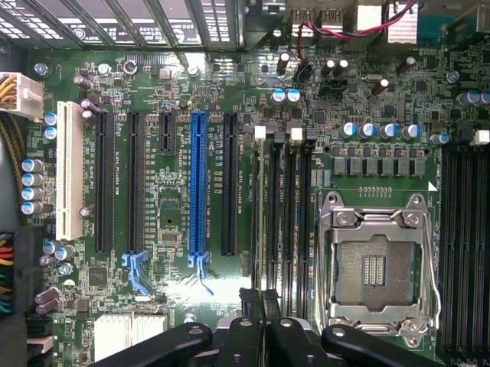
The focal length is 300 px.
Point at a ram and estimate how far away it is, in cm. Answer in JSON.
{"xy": [256, 228], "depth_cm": 19.7}
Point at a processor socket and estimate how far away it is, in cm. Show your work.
Location: (376, 268)
Endpoints: (316, 268), (434, 271)
Apparent size = sqrt((434 - 316)**2 + (271 - 268)**2) = 118 px
Physical size ~ 7.7 cm
Distance = focal length * physical size / apparent size = 300 * 7.7 / 118 = 19.6 cm
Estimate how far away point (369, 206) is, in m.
0.198
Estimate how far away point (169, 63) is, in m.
0.198
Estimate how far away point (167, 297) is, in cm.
20.0
